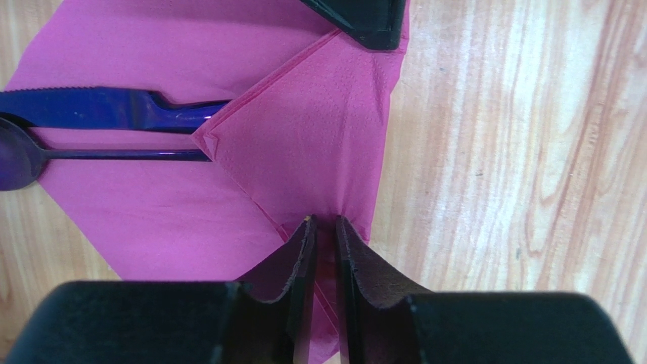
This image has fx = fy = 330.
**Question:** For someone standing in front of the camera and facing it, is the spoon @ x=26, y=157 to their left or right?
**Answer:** right

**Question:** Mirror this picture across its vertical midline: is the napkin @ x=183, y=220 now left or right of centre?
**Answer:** right

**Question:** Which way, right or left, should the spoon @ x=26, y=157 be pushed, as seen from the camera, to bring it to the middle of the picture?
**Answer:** right

